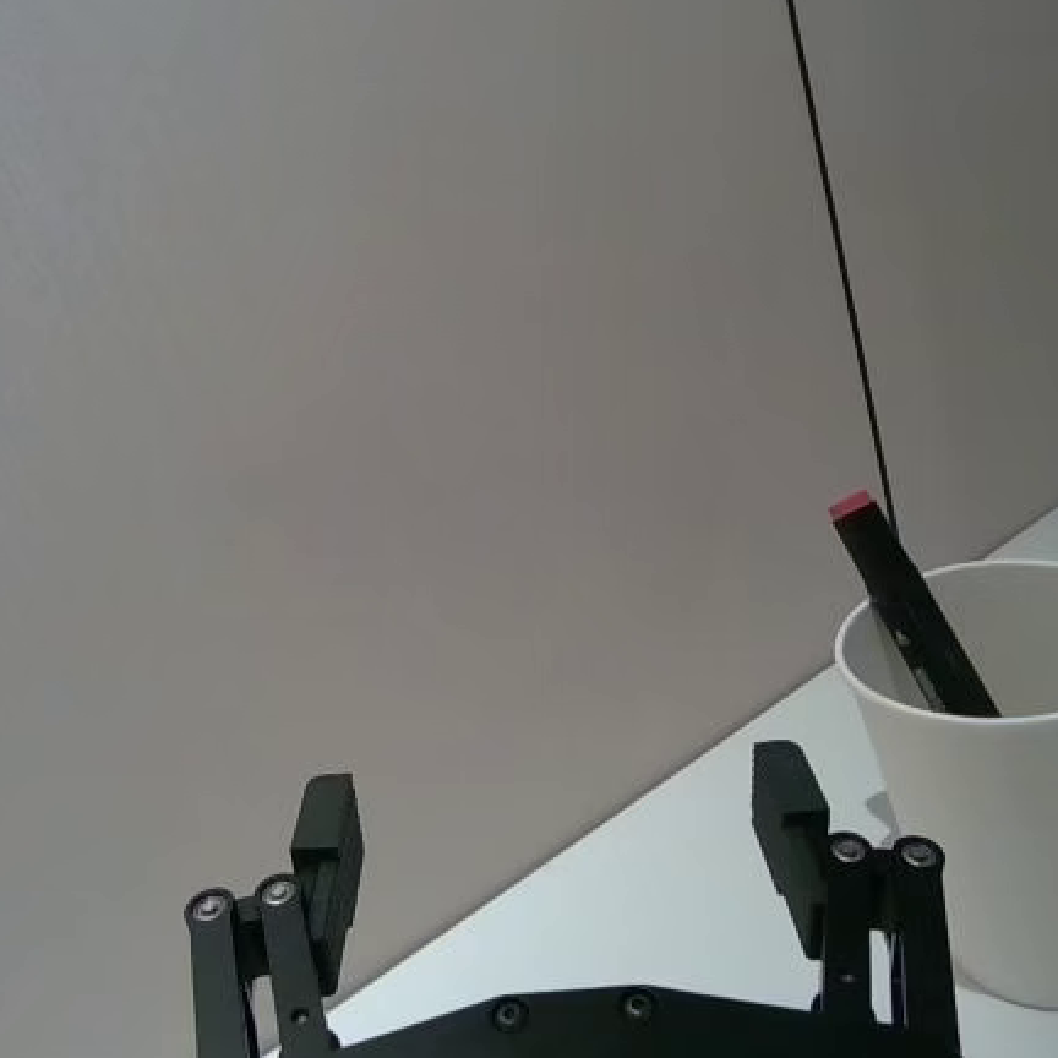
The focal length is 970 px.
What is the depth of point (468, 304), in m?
0.359
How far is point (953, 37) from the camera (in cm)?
47.4
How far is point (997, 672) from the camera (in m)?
0.314
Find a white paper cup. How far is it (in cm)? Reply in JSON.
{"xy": [1039, 797], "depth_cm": 25.0}
